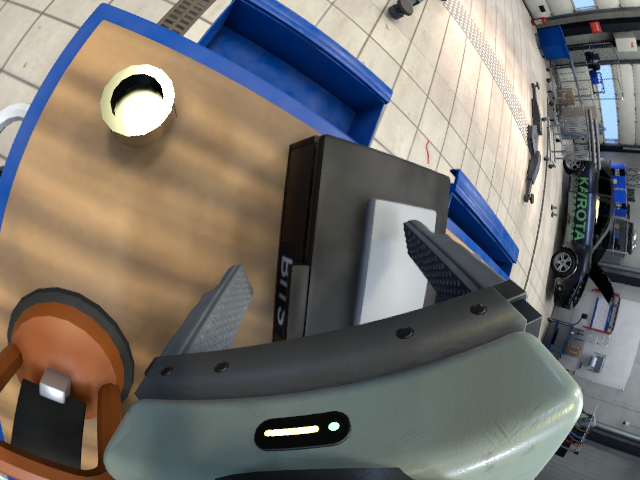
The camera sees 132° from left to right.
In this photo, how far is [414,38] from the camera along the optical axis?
1.57 m

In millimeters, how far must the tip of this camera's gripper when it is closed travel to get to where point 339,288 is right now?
28

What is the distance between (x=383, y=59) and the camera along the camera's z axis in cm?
144.0

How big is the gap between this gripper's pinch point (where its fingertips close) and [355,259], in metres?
0.03

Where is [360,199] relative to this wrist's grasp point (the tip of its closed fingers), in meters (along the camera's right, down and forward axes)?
(0.026, -0.042, 0.014)

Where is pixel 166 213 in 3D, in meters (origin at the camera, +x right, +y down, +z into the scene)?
(-0.110, -0.019, 0.178)

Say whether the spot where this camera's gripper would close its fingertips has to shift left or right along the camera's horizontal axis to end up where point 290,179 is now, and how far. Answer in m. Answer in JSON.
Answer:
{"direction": "left", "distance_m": 0.027}

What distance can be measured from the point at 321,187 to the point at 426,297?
0.530 feet

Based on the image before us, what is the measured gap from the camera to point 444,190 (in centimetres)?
25.6

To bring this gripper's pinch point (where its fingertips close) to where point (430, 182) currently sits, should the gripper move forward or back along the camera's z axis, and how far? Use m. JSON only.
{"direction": "forward", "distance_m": 0.057}

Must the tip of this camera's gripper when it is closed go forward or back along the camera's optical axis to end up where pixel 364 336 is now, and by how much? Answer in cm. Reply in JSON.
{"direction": "back", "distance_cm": 11.7}

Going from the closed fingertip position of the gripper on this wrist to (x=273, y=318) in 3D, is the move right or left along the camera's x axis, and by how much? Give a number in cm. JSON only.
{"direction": "left", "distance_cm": 4.4}

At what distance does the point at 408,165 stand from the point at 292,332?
6.41 inches

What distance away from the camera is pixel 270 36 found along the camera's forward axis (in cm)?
53.3

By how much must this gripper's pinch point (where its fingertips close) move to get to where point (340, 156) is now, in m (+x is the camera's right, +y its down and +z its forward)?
(0.011, -0.070, 0.000)

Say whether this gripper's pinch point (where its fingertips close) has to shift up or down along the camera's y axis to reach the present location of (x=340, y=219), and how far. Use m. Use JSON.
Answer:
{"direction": "up", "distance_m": 0.027}

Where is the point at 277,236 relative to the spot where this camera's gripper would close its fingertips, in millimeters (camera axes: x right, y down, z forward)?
(-39, -16, 43)

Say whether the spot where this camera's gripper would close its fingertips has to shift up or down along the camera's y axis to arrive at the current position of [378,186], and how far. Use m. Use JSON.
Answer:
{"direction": "up", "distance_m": 0.054}

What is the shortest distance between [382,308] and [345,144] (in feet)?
0.41

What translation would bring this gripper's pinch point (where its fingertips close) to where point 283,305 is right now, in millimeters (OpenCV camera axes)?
(-33, 39, 31)
